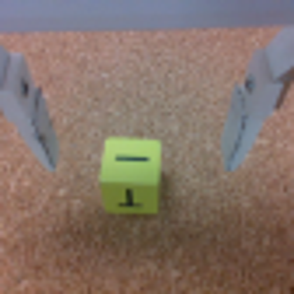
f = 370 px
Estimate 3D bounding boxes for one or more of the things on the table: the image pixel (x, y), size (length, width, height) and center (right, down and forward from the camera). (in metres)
- yellow-green cube: [131, 166]; [0.063, 0.034, 0.036]; [-0.007, 0.008, 0.238] m

